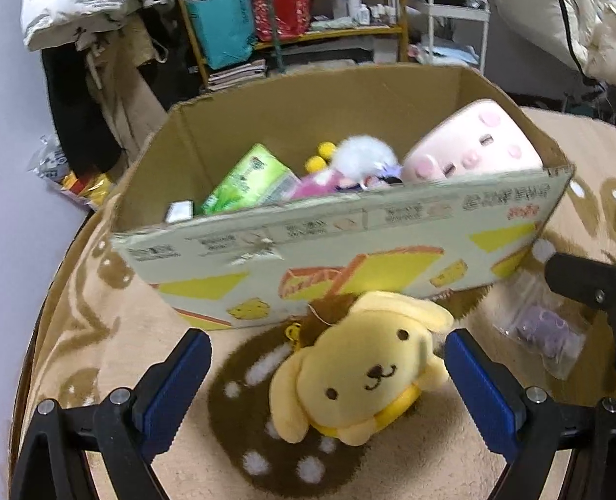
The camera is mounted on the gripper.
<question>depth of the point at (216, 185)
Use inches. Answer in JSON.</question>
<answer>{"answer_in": 11}</answer>
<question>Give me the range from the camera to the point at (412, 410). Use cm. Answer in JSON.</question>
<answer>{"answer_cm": 16}</answer>
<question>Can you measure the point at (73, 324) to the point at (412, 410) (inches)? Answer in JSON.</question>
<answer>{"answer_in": 13}</answer>
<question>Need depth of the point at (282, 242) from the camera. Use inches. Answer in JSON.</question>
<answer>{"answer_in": 5}</answer>
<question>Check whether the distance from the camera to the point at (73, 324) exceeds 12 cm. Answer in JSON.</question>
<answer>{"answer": true}</answer>
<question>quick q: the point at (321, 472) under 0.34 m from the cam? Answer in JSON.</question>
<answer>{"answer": true}</answer>
